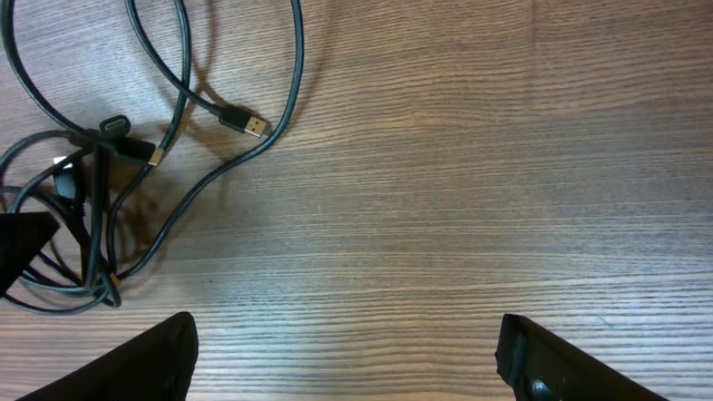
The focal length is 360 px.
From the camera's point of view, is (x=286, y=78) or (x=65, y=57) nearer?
(x=286, y=78)

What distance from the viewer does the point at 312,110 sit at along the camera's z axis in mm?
258

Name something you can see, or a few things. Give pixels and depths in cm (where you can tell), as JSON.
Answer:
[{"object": "cables", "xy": [106, 145]}, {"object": "loose USB plug", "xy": [254, 123], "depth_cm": 26.5}]

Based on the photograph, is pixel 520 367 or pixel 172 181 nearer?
pixel 520 367

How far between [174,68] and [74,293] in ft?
0.755

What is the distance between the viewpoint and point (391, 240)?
275 millimetres

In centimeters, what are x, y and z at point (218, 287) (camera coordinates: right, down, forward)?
(-11.6, 7.6, 31.2)

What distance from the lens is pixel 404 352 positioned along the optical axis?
0.301 meters

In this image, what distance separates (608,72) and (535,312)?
0.173 metres

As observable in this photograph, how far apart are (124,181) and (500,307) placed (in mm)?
320

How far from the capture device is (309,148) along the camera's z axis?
0.871ft

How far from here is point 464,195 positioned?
0.257m

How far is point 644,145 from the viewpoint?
229mm

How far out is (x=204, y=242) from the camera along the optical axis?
0.990 feet

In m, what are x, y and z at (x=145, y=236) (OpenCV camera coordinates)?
(-0.179, 0.032, 0.310)

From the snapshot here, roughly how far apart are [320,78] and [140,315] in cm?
27.4

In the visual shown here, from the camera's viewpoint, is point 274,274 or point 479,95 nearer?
point 479,95

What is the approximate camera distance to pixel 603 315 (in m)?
0.265
